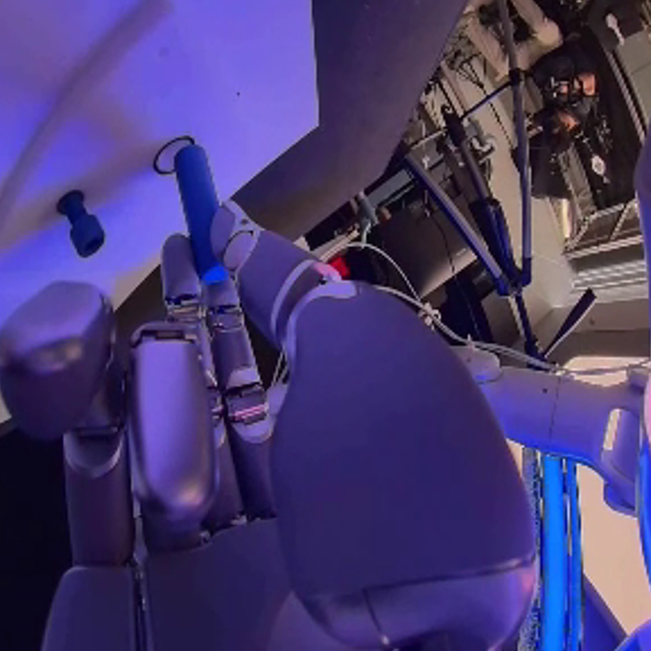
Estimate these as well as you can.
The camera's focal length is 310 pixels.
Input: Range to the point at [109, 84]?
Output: Estimated at 0.070 m.
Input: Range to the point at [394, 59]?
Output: Estimated at 0.203 m.
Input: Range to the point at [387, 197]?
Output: Estimated at 1.336 m.
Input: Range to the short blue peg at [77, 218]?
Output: Estimated at 0.091 m.
